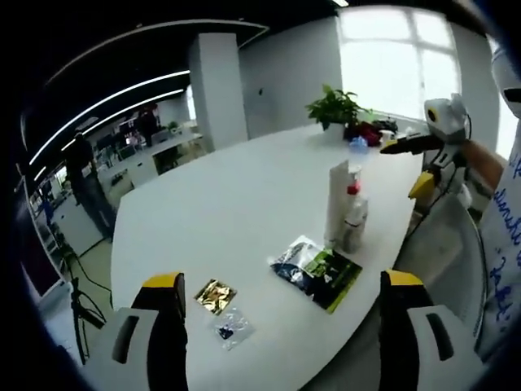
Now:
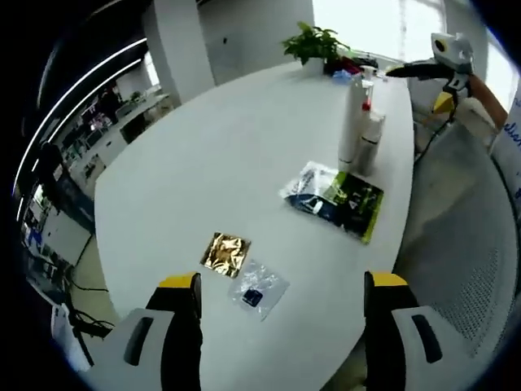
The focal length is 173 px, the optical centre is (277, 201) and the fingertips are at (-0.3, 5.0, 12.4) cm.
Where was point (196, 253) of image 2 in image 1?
[193, 290]
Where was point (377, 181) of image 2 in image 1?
[359, 257]
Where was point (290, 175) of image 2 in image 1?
[281, 244]
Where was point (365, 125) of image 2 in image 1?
[347, 209]
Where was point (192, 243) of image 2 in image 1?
[192, 281]
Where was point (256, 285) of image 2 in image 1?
[231, 324]
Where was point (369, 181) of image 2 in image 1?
[350, 257]
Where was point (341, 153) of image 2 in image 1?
[326, 232]
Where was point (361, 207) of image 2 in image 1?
[334, 281]
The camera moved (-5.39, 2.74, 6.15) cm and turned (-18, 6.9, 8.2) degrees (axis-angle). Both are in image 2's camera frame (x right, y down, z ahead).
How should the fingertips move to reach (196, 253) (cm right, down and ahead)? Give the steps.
Match in image 1: (193, 290)
Lens distortion: too large to triangulate
Depth by eye ≈ 24.6 cm
Right of the camera ≈ -13.0 cm
Down from the camera ≈ 8.4 cm
Offset = (right, down, depth) - fingertips = (-13.0, 8.4, 24.6) - (-0.3, 5.0, 12.4) = (-12.7, 3.4, 12.2) cm
Between the fingers? no
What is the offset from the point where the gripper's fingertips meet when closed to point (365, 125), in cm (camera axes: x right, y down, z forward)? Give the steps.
Match in image 1: (347, 209)
Lens distortion: too large to triangulate
Depth by eye ≈ 22.6 cm
Right of the camera ≈ 13.6 cm
Down from the camera ≈ -11.9 cm
Offset = (right, down, depth) - fingertips = (13.6, -11.9, 22.6) - (-0.3, 5.0, 12.4) = (13.9, -16.9, 10.2) cm
Between the fingers? no
